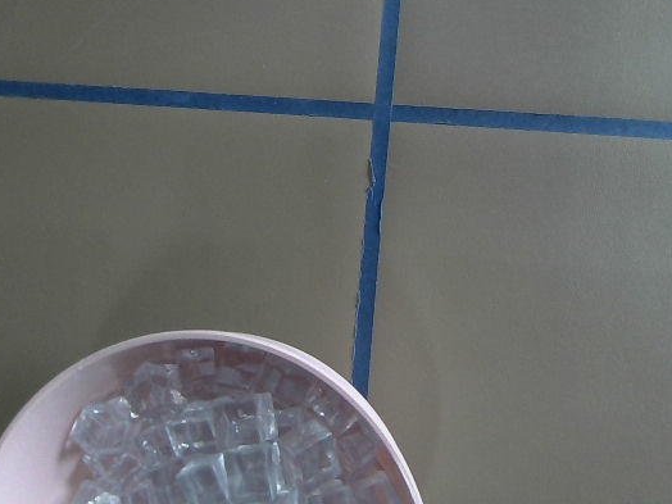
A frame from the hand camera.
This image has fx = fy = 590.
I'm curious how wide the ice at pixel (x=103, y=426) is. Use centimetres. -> 2.9
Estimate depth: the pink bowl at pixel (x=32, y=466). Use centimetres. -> 27.7
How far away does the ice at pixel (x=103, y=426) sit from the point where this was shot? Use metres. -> 0.292
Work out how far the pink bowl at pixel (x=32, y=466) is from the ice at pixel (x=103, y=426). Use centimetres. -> 3.3
